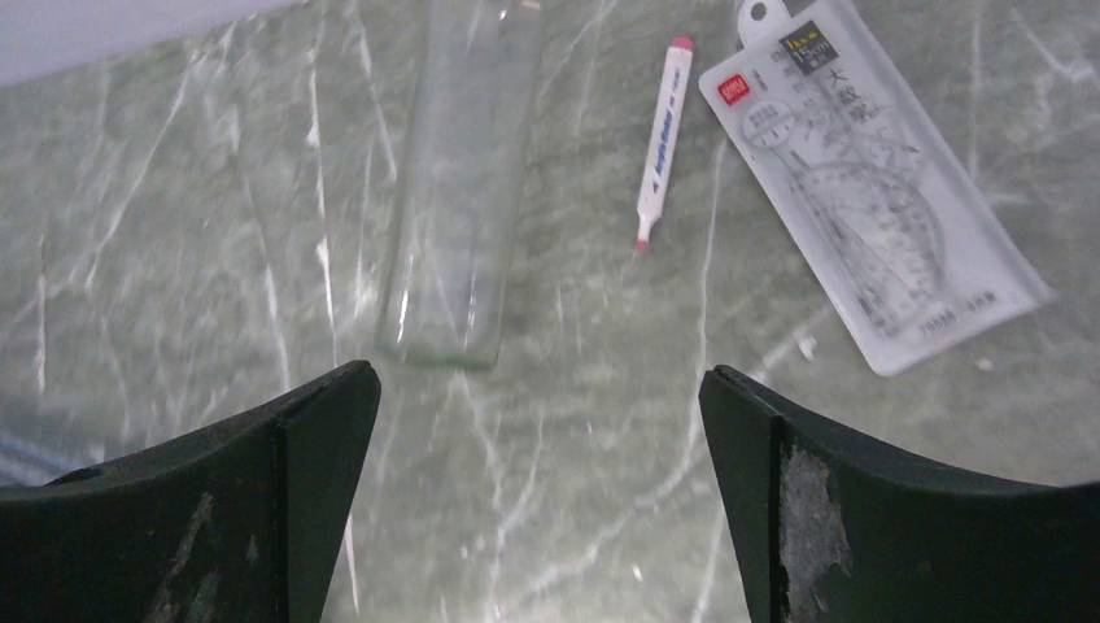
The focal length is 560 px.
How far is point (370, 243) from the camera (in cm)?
33.0
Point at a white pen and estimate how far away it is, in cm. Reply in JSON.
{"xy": [660, 123], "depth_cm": 28.9}
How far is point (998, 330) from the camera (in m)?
0.26
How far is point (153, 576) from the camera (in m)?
0.07
